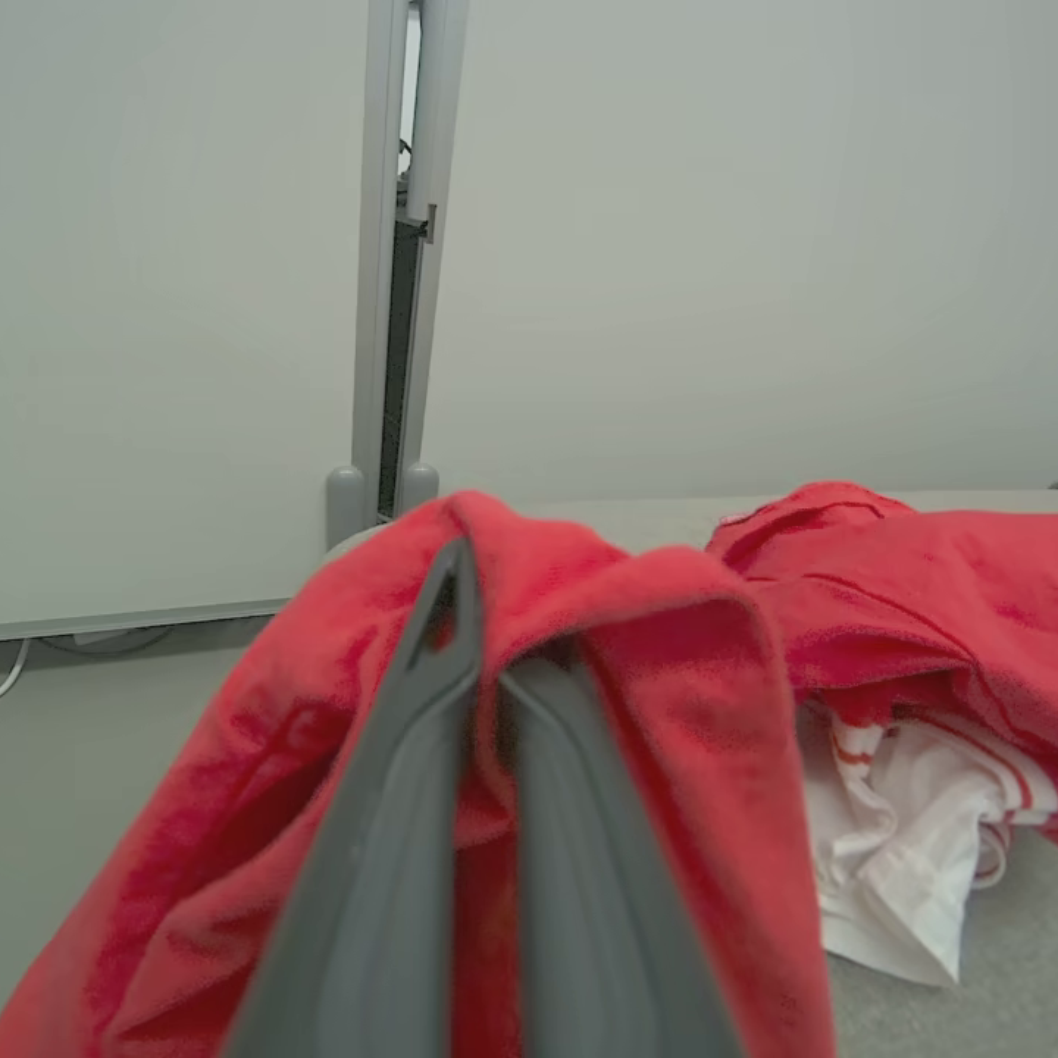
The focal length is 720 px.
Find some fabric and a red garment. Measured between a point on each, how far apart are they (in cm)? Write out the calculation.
Fabric: at (919, 791), depth ≈ 21.7 cm
Red garment: at (945, 619), depth ≈ 19.5 cm
Difference across the image ≈ 5.6 cm
Depth difference = 21.7 - 19.5 = 2.2 cm
Distance = sqrt(difference across the image^2 + depth difference^2) = sqrt(5.6^2 + 2.2^2) = 6.0 cm
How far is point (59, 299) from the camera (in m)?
0.587
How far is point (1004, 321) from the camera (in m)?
0.927
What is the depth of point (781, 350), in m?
0.843
